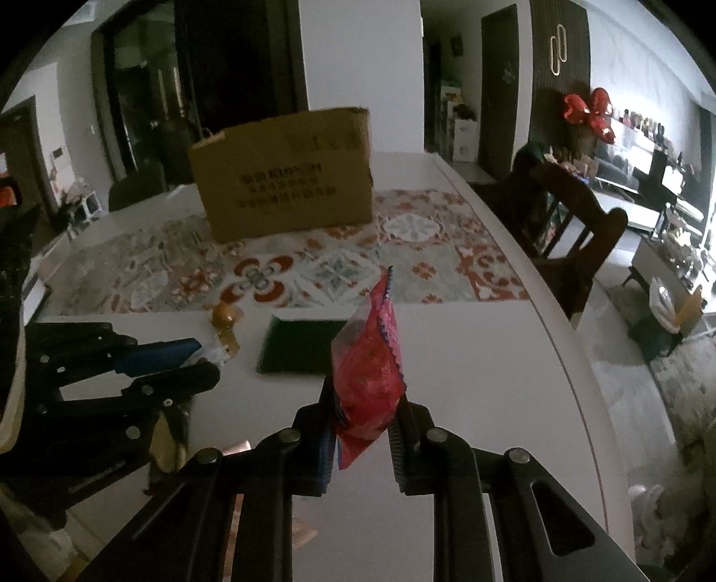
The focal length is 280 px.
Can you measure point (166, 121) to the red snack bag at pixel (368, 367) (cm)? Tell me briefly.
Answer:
About 206.0 cm apart.
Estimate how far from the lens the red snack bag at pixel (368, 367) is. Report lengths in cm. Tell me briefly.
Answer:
It's roughly 8.2 cm from the lens.
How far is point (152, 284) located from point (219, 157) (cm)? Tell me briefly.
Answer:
Looks like 19.6 cm.
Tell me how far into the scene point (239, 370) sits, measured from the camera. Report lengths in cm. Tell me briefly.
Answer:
It's roughly 20.4 cm from the lens.
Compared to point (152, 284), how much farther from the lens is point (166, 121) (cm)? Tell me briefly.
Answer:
Just about 82.8 cm.
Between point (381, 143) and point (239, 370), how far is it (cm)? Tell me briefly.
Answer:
Somewhere around 143.5 cm.
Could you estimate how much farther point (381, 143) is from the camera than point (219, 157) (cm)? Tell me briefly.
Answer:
I'd say 101.5 cm.
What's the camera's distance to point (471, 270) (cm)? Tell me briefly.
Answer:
Roughly 27.8 cm.
